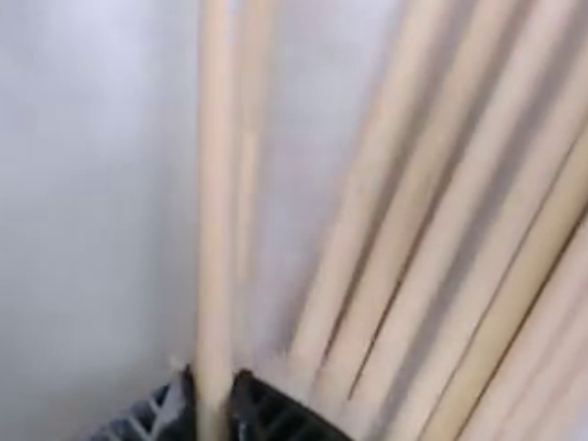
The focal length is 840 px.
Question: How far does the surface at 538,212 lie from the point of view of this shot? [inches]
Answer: About 5.2 in

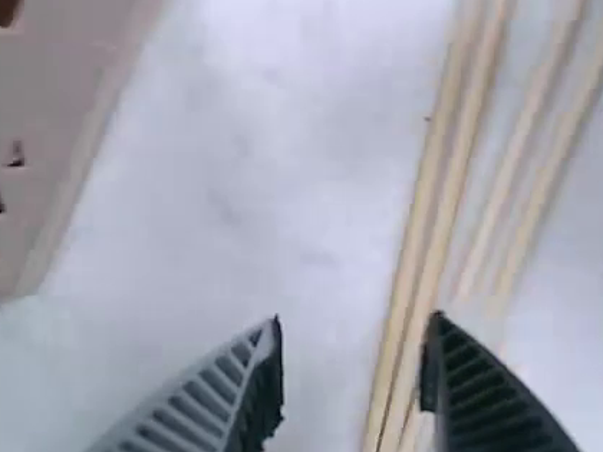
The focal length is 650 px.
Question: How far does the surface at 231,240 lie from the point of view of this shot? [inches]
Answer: About 8.1 in

